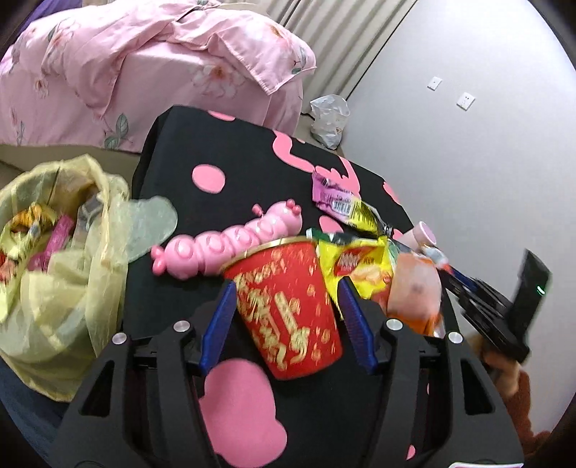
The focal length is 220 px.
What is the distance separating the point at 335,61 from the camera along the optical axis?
1591 mm

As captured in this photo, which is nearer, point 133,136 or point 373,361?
point 373,361

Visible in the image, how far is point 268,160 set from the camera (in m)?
0.307

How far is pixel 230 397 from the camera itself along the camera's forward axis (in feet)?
0.376

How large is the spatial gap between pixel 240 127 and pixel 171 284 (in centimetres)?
27.8

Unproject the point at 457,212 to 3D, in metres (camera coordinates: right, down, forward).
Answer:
(0.668, -0.067, 0.662)

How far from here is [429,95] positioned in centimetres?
86.8

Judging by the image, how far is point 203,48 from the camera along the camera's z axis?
30.3 centimetres

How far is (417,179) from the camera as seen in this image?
2.990 feet

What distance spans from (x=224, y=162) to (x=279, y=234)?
0.126 m

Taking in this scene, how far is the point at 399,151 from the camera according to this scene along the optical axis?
1074mm

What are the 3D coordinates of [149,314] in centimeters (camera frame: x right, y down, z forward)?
(-9.4, 5.9, 12.4)

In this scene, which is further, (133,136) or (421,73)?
(421,73)

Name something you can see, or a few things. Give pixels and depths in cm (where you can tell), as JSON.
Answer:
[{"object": "counter", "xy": [248, 158], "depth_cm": 28.6}, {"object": "yellow bag", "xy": [54, 288]}, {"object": "tilted red cup", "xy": [288, 306], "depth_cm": 12.4}]

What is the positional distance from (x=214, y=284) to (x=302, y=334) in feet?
0.264

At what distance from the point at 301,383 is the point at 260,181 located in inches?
8.89

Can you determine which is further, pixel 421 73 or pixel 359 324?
pixel 421 73

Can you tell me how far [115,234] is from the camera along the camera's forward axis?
5.41 inches
